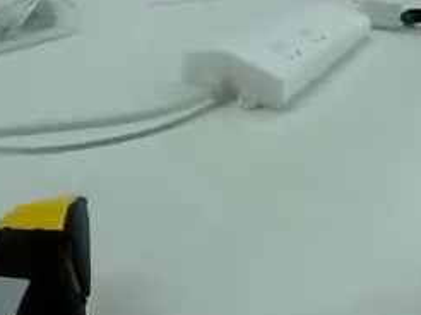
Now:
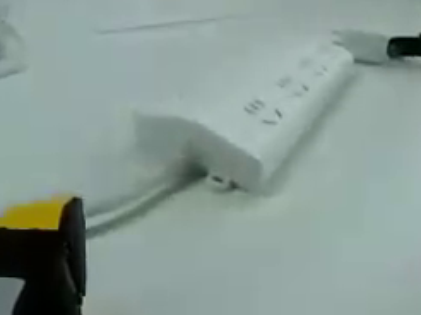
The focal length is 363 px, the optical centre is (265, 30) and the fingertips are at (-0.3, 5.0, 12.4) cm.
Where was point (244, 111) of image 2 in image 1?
[270, 49]
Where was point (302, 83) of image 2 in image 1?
[321, 33]
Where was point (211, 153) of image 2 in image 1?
[242, 78]
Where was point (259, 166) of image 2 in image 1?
[282, 87]
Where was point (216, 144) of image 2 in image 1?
[247, 71]
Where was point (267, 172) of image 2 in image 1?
[288, 92]
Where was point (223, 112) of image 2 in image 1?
[253, 48]
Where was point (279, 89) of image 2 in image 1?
[301, 36]
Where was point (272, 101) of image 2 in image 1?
[294, 44]
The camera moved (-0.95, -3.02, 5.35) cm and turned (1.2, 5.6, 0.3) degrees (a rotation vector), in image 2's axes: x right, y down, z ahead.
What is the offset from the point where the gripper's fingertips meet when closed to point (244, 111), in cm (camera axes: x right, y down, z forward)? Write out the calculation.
Same point in image 1: (270, 49)
Lens distortion: small
Corrected for the turn = (270, 49) rotated by (-1.2, -5.6, -0.3) degrees = (235, 57)
Disparity in y = 57 - 111 = -54 px
Pixels from centre = 57 - 30 = 27 px
Depth = (focal length * move down - pixels from centre * move ahead) / disparity = (363 * (-3.02) - 27 * 5.35) / (-54) = (-1096.26 - 144.45) / (-54) = -1240.71 / (-54) = 23.0 cm
Right of the camera: about -1.4 cm
Down from the camera: about 5.3 cm
Offset = (right, down, depth) - fingertips = (-1.4, 5.3, 23.0) - (-0.3, 5.0, 12.4) = (-1.1, 0.3, 10.6) cm
Between the fingers? no
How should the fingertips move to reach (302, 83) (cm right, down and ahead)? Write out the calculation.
Same point in image 1: (321, 33)
Lens distortion: small
Corrected for the turn = (321, 33) rotated by (-1.2, -5.6, -0.3) degrees = (285, 40)
Disparity in y = 40 - 83 = -43 px
Pixels from centre = 40 - 30 = 10 px
Depth = (focal length * move down - pixels from centre * move ahead) / disparity = (363 * (-3.02) - 10 * 5.35) / (-43) = (-1096.26 - 53.5) / (-43) = -1149.76 / (-43) = 26.7 cm
Right of the camera = (x - centre x) * depth / focal length = (302 - 265) * 26.7 / 363 = 2.7 cm
Down from the camera = (y - centre y) * depth / focal length = (83 - 30) * 26.7 / 363 = 3.9 cm
Offset = (right, down, depth) - fingertips = (2.7, 3.9, 26.7) - (-0.3, 5.0, 12.4) = (3.0, -1.1, 14.3) cm
Between the fingers? no
